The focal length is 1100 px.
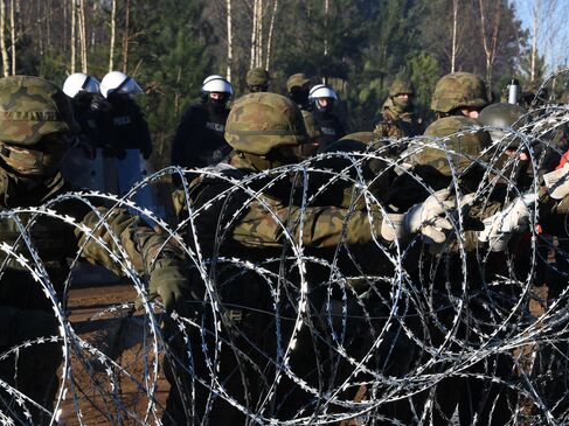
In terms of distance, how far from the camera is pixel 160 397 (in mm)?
7040

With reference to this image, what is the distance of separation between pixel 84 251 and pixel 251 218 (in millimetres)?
652

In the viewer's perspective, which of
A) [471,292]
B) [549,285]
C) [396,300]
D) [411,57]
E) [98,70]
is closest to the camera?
[396,300]

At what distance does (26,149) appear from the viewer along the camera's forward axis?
399 cm

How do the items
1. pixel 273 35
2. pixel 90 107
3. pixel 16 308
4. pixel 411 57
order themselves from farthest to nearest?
pixel 411 57 → pixel 273 35 → pixel 90 107 → pixel 16 308

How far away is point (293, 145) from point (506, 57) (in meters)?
39.3

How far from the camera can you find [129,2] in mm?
16977

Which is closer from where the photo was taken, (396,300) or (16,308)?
(396,300)

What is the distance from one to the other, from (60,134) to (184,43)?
13.5 meters

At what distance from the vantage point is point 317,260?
3.58m

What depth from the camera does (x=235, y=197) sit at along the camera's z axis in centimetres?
439

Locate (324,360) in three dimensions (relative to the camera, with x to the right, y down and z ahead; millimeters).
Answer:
(186, 690, 5142)

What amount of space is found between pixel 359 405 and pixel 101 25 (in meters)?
16.3

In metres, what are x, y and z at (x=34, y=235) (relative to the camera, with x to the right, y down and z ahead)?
(-0.92, 0.08, 4.07)

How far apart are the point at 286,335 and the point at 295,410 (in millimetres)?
400

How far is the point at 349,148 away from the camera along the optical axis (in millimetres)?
5808

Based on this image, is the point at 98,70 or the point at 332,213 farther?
the point at 98,70

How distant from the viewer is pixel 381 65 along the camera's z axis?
29307mm

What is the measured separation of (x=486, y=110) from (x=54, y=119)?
296cm

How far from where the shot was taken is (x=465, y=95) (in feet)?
23.8

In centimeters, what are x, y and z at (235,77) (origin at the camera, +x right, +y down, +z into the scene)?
(-99, -274, 2221)

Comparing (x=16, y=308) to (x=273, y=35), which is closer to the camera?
(x=16, y=308)

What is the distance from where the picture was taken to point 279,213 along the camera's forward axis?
4.38 metres
